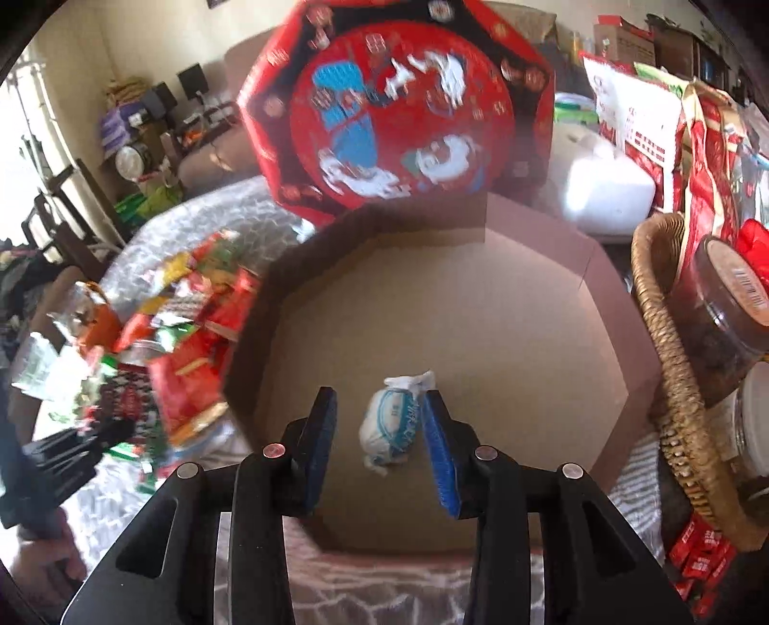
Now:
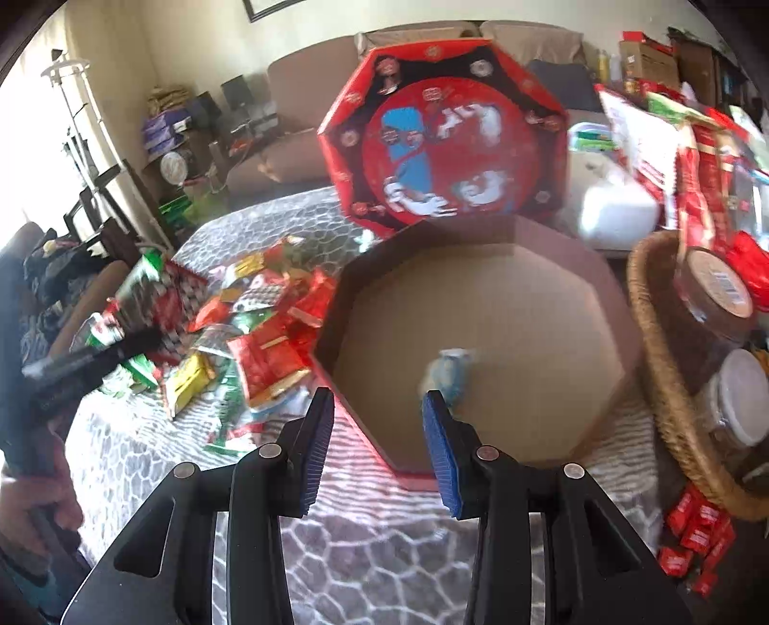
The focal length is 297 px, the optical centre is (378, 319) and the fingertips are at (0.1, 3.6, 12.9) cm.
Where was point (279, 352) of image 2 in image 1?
[197, 378]
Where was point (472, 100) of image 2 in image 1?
[428, 50]
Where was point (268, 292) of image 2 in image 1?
[188, 301]
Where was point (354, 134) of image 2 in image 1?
[279, 101]
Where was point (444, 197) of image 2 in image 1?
[394, 173]
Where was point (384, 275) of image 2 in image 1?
[319, 275]
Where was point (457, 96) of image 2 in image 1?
[409, 46]
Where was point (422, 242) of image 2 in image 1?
[367, 230]
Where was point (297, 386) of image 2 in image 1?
[221, 420]
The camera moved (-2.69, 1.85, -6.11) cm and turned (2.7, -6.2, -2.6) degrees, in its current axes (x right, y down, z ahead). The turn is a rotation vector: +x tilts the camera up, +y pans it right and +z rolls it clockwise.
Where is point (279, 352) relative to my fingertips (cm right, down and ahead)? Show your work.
In image 1: (197, 378)
Lens distortion: too large to triangulate
Depth by eye ≈ 26.7 cm
Right of the camera ≈ -9.3 cm
Down from the camera ≈ 3.1 cm
From the fingertips = (right, down, depth) - fingertips = (-9.3, 3.1, 26.7) - (0.1, 3.6, 12.9) = (-9.4, -0.5, 13.8) cm
Would closing now pinch that exact spot? no
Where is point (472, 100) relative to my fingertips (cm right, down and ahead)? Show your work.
In image 1: (428, 50)
Lens distortion: too large to triangulate
Depth by eye ≈ 20.6 cm
Right of the camera ≈ 8.6 cm
Down from the camera ≈ -19.9 cm
From the fingertips = (right, down, depth) - fingertips = (8.6, -19.9, 20.6) - (0.1, 3.6, 12.9) = (8.5, -23.5, 7.7) cm
Would closing now pinch that exact spot? no
